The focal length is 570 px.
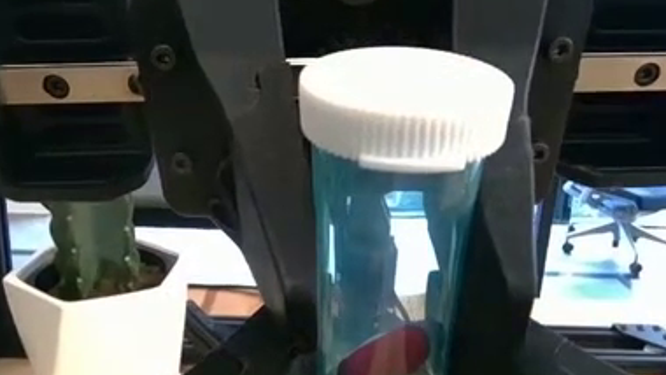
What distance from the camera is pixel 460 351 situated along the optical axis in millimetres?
86

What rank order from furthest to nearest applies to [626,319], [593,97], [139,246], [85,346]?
1. [626,319]
2. [139,246]
3. [85,346]
4. [593,97]

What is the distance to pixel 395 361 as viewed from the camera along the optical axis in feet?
0.279

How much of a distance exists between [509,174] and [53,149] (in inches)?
4.68

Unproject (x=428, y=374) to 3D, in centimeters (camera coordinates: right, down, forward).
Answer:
(1.5, 2.9, 8.8)

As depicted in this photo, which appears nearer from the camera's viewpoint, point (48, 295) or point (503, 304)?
point (503, 304)

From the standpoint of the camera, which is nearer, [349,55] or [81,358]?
[349,55]

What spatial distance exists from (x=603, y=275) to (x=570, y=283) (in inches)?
9.68

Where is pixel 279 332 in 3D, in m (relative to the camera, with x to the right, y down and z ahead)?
(-0.008, 0.021, 0.080)

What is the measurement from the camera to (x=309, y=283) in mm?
89

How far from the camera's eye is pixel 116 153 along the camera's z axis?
5.94 inches

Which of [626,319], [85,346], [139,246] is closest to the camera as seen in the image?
[85,346]

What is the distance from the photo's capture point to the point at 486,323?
0.266ft

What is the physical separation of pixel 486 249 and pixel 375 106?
28 mm

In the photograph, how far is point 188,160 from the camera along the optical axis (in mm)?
133

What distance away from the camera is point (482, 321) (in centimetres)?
8.2

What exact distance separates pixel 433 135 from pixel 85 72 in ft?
0.331

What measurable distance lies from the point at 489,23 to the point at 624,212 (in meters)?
3.546

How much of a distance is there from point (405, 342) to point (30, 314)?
432 millimetres

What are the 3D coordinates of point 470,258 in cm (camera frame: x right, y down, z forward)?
(2.1, 1.1, 8.5)

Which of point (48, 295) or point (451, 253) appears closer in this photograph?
point (451, 253)

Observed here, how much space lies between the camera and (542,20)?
0.390 ft

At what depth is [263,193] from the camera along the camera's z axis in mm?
96
